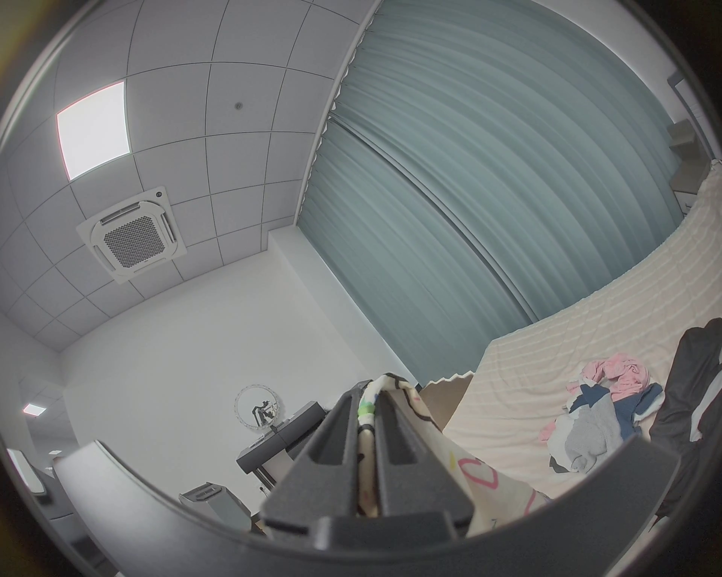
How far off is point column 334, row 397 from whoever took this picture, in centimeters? 213.2 cm
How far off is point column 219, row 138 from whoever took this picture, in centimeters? 113.2 cm
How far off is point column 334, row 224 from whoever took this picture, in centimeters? 219.2 cm
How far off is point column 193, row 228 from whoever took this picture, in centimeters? 163.1 cm
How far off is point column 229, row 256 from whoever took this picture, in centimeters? 237.6 cm
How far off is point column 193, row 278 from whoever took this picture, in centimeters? 213.5 cm
